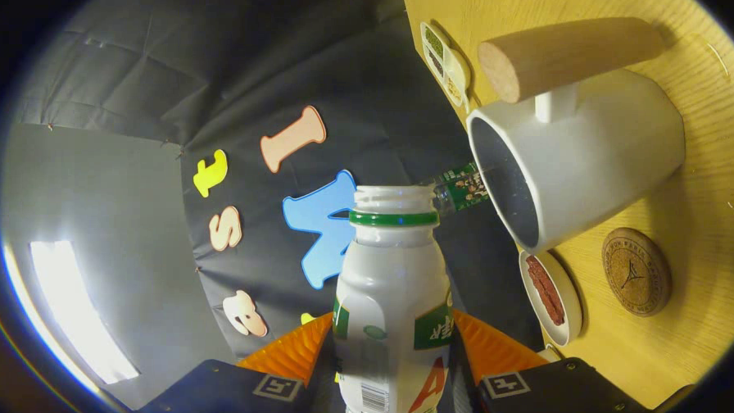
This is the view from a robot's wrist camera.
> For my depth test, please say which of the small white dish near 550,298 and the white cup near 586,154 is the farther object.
the small white dish
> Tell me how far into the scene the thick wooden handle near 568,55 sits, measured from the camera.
51mm
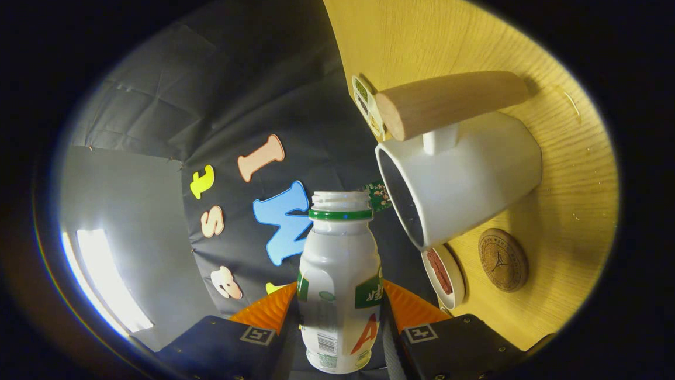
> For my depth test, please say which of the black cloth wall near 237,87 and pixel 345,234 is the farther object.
the black cloth wall near 237,87
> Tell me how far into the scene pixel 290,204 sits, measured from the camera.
832mm
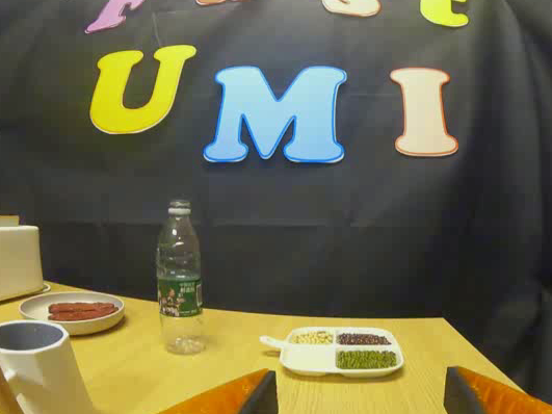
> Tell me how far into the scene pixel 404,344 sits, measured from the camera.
440mm
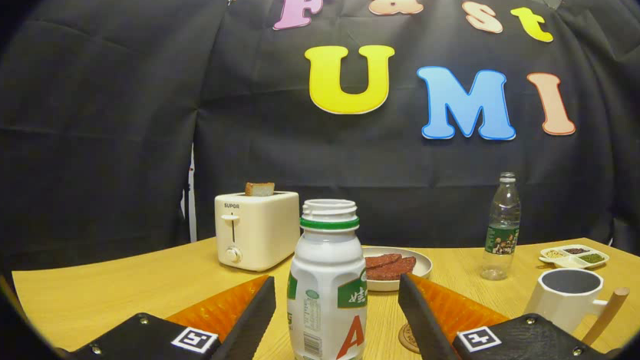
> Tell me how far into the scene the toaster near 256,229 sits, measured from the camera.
434mm
